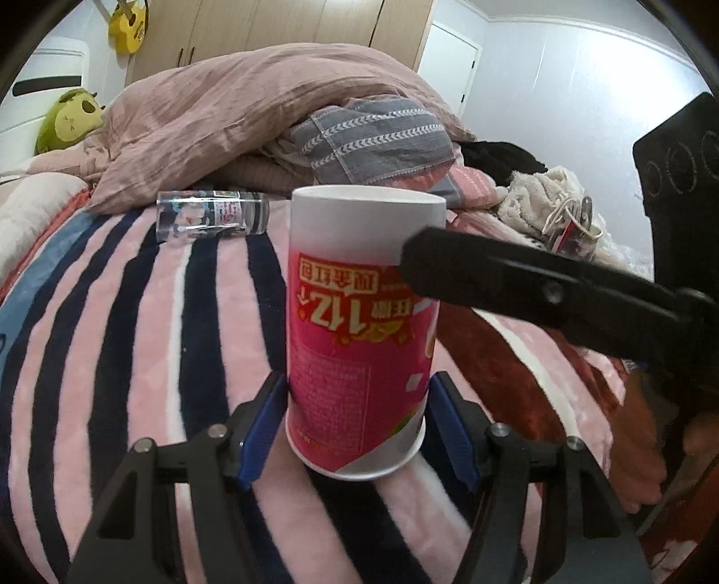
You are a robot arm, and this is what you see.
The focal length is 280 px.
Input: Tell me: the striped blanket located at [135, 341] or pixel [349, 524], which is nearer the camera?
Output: Pixel [349, 524]
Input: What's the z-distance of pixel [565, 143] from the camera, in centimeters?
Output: 141.8 cm
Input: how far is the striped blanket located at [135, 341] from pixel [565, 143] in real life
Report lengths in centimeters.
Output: 252.9 cm
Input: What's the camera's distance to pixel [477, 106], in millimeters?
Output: 2138 mm
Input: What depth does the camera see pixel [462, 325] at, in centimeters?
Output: 25.0 cm
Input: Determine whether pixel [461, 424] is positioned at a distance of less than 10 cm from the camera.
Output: Yes
